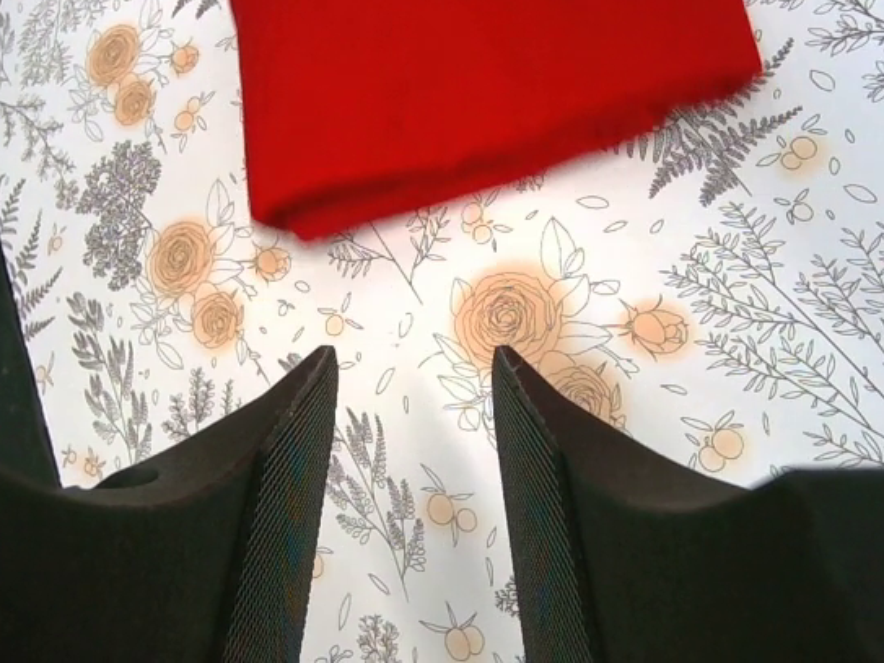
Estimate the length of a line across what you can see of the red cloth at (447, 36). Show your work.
Actual span: about 21.7 cm
Edge pixels: (241, 62), (739, 1)
Apparent span = sqrt((739 - 241)^2 + (62 - 1)^2) = 502 px
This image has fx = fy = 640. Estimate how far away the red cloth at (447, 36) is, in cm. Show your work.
Distance = focal length * actual span / apparent span = 640 * 21.7 / 502 = 27.7 cm
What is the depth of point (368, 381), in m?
0.27
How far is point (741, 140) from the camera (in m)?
0.24
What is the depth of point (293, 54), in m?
0.29
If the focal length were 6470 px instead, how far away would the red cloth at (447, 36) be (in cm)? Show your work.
Distance = focal length * actual span / apparent span = 6470 * 21.7 / 502 = 279.7 cm
